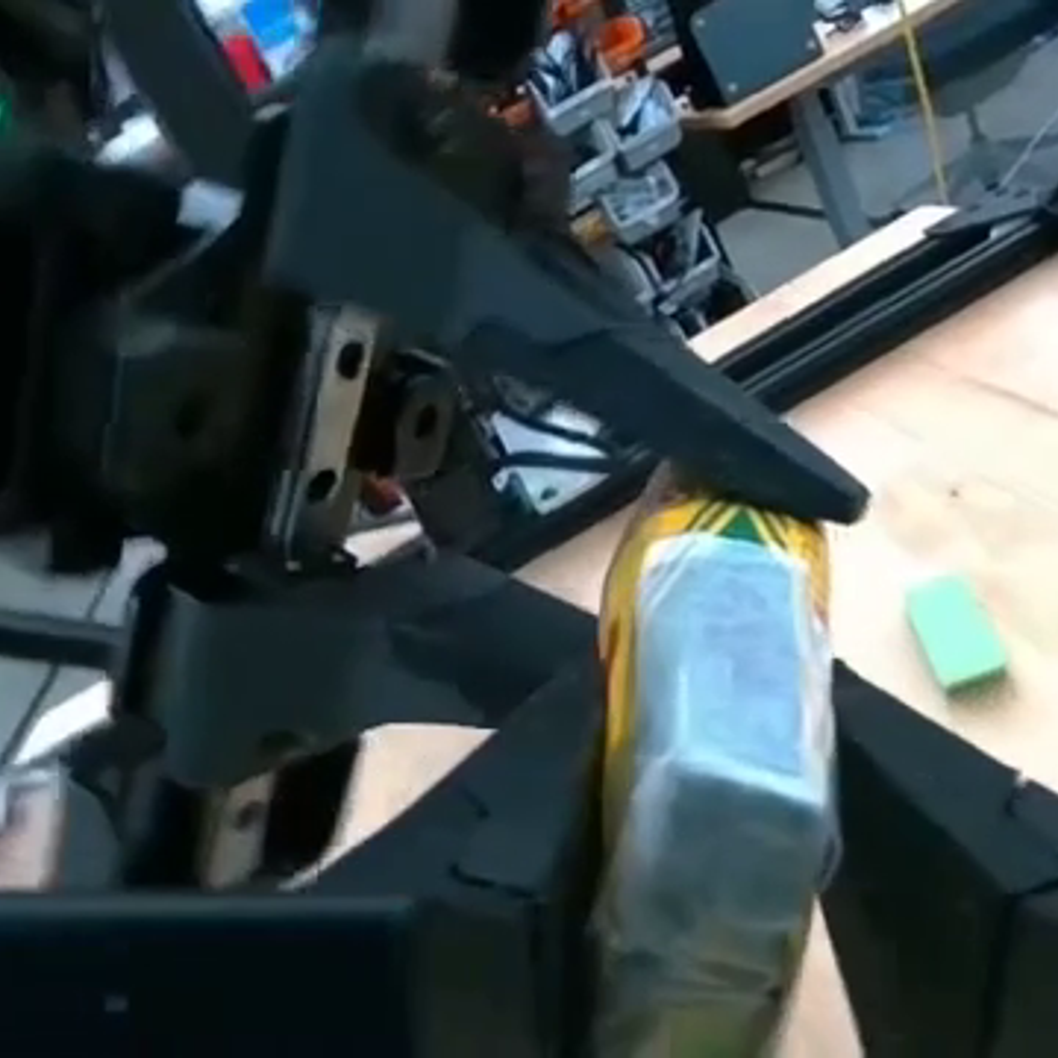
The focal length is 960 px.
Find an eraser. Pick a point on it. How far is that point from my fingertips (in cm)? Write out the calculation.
Where the fingertips would meet: at (696, 700), depth ≈ 10.9 cm
Eraser: at (947, 618), depth ≈ 31.6 cm
Forward = object depth - fingertip depth = 31.6 - 10.9 = 20.7 cm
Right of the fingertips ≈ 10.3 cm
Down from the fingertips ≈ 0.8 cm
Distance = sqrt(forward^2 + right^2 + down^2) = sqrt(20.7^2 + 10.3^2 + 0.8^2) = 23.1 cm
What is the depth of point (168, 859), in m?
0.144
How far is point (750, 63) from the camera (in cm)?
196.7
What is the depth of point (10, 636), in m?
0.467
